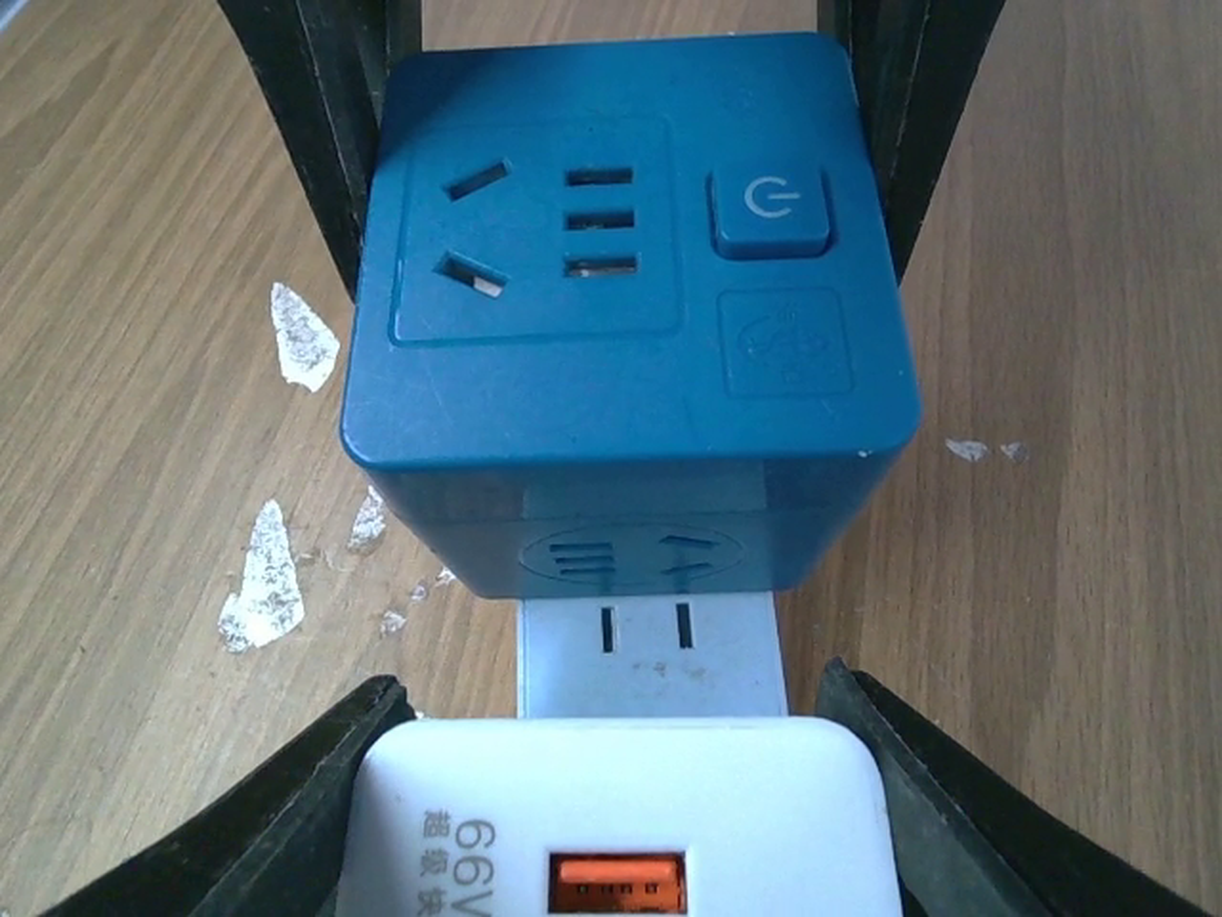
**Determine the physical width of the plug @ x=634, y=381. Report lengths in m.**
Just about 0.057 metres.

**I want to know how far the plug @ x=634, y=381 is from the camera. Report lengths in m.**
It's roughly 0.075 metres from the lens.

